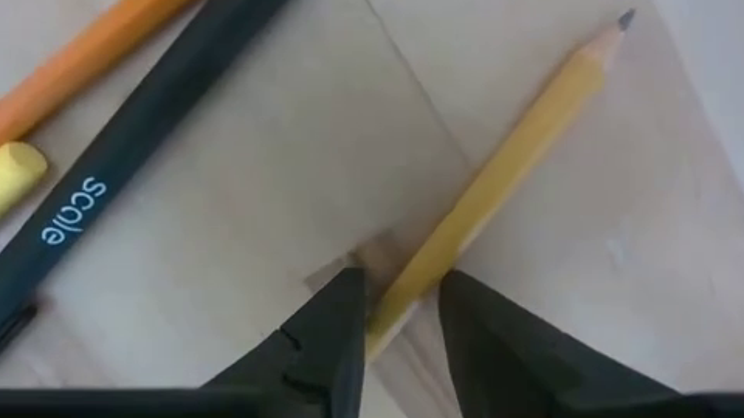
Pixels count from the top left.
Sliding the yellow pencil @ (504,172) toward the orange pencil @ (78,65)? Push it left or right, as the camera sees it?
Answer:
left
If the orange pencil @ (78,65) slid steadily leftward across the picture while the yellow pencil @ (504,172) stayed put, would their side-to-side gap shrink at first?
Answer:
no
